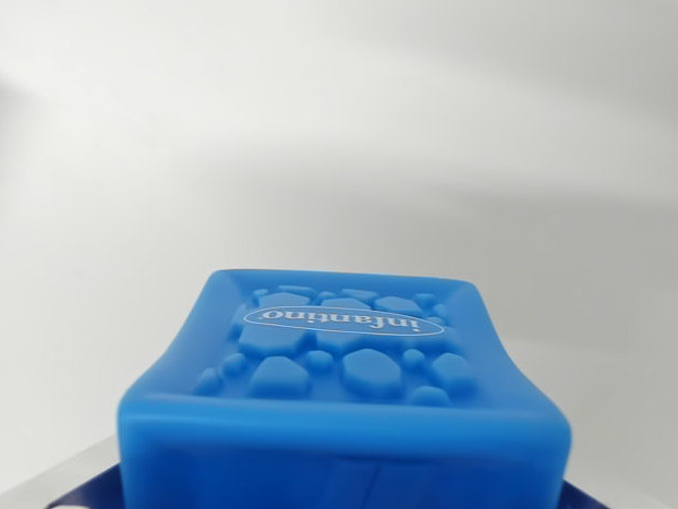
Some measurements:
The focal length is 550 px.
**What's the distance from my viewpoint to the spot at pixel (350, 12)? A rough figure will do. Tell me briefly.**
Roughly 19 cm from the viewpoint.

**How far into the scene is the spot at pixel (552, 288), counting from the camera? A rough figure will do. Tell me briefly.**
21 cm or so.

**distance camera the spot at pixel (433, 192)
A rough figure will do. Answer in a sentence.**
Its depth is about 20 cm.

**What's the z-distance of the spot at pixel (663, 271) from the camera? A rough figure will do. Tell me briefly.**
21 cm.

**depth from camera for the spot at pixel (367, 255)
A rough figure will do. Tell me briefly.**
21 cm or so.

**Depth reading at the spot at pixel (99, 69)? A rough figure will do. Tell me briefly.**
19 cm, roughly.

